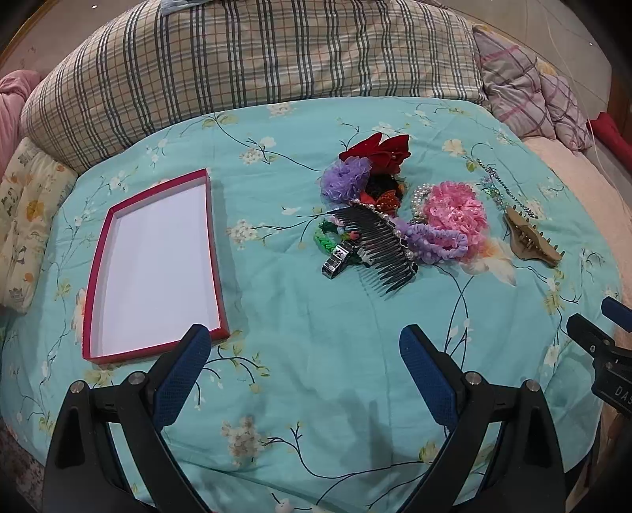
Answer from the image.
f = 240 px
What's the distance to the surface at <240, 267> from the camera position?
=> approximately 29.3 centimeters
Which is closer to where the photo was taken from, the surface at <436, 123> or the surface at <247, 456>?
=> the surface at <247, 456>
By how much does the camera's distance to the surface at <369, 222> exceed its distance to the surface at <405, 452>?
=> approximately 11.5 centimeters
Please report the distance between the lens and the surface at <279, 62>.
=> approximately 41.7 centimeters
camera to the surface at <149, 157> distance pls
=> approximately 41.9 centimeters
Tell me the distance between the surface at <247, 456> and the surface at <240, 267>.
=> approximately 21.7 centimeters
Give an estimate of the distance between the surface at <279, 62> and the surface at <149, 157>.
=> approximately 35.5 centimeters
